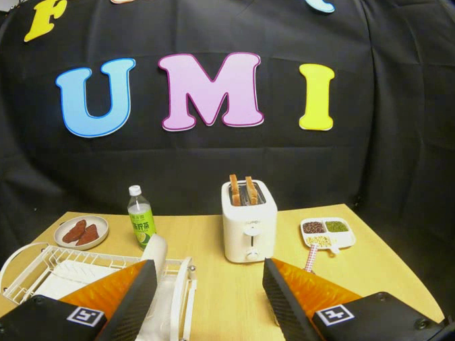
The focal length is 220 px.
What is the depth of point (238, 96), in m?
0.711
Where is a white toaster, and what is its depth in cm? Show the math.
Location: (249, 219)
Edge pixels: (223, 222), (277, 218)
Size in pixels = √((277 - 223)² + (222 - 218)²) = 54 px
Actual size ≈ 11.7 cm
Depth = focal length · actual size / size in pixels = 220 · 11.7 / 54 = 47.7 cm
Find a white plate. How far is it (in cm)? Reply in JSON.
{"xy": [92, 220], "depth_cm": 68.2}
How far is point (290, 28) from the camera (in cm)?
64.0
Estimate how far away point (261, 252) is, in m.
0.476
